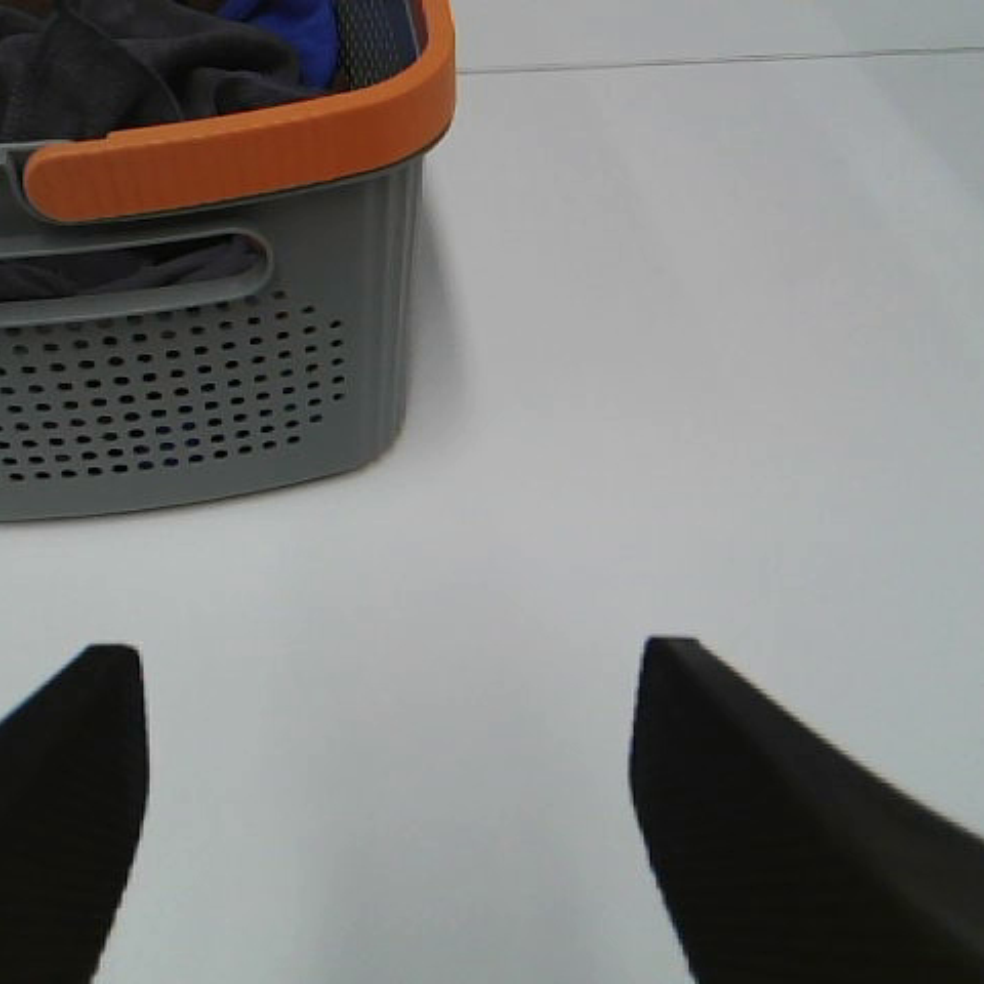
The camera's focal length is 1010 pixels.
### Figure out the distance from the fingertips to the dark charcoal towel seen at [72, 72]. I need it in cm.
40.8cm.

